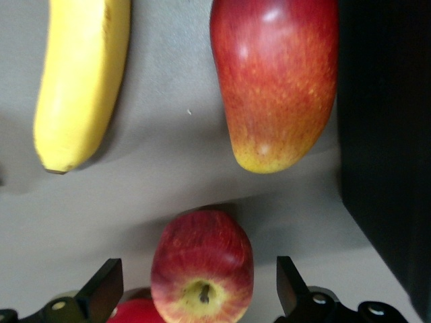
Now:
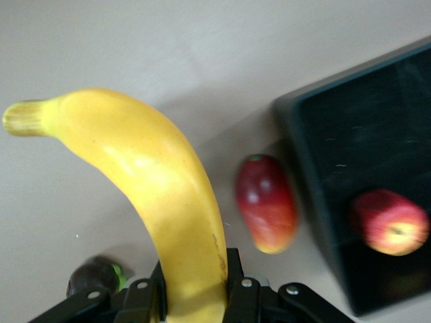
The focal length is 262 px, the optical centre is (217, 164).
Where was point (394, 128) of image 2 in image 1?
out of view
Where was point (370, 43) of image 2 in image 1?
out of view
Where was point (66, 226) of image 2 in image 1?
out of view
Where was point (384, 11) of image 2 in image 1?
out of view
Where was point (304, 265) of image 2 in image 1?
[308, 225]
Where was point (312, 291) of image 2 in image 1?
on the gripper
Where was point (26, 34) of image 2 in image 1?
out of view
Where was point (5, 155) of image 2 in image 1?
out of view
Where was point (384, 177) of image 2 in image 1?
out of view
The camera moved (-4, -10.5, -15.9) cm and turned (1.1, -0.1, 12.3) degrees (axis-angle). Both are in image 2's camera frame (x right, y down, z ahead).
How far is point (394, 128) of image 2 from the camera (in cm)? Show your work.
Match in image 1: out of view, so can't triangulate
Depth by eye: about 31.0 cm
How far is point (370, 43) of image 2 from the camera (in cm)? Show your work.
Match in image 1: out of view, so can't triangulate
Depth by eye: about 28.0 cm
